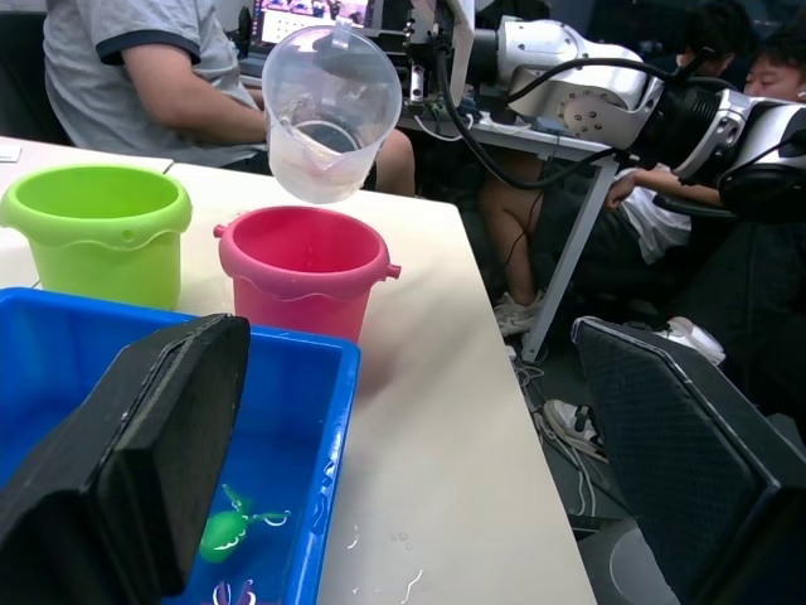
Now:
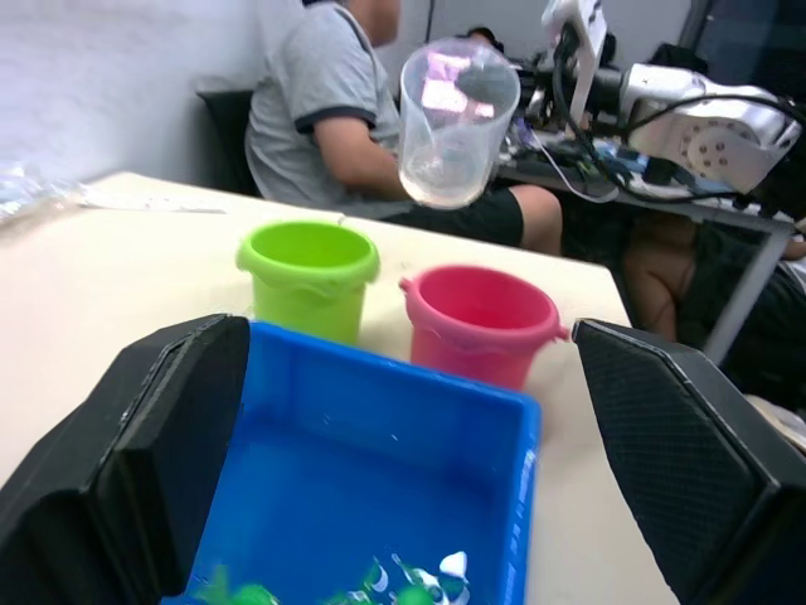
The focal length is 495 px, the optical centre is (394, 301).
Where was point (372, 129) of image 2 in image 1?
[196, 63]
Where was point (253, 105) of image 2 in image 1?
[45, 30]
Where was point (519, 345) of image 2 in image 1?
[345, 288]
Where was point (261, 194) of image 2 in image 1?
[72, 142]
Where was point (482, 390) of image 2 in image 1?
[296, 338]
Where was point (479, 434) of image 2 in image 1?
[299, 386]
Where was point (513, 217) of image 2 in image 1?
hidden
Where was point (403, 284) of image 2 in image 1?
[217, 231]
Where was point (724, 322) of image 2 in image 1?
[567, 251]
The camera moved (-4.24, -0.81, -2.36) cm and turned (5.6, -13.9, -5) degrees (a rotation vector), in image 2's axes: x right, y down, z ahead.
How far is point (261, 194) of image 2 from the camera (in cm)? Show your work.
In image 1: (72, 142)
Lens distortion: small
Without the rotation = (72, 142) rotated by (-5.6, 13.9, 5) degrees = (238, 189)
Parallax in x = 238 - 261 = -23 px
Pixels from centre = 238 - 394 = -156 px
Depth = (focal length · move right - pixels from centre · move ahead) / parallax = (495 · (-4.24) - (-156) · (-2.36)) / (-23) = (-2098.8 - 368.16) / (-23) = -2466.96 / (-23) = 107.3 cm
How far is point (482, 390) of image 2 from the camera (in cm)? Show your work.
In image 1: (296, 338)
Lens distortion: small
Without the rotation = (296, 338) rotated by (-5.6, 13.9, 5) degrees = (412, 383)
Parallax in x = 412 - 482 = -70 px
Pixels from centre = 412 - 394 = 18 px
Depth = (focal length · move right - pixels from centre · move ahead) / parallax = (495 · (-4.24) - 18 · (-2.36)) / (-70) = (-2098.8 - (-42.48)) / (-70) = -2056.32 / (-70) = 29.4 cm
